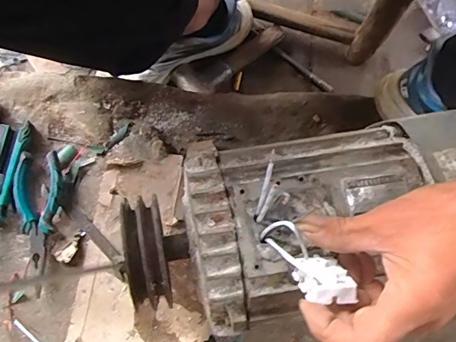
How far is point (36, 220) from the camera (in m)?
0.472
